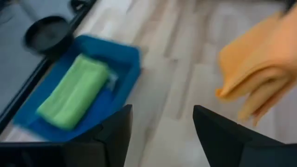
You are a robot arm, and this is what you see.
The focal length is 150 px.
What is the distance that the fingertips are from the orange towel @ (259, 73), in centimetres? Format: JSON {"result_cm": 9.0}
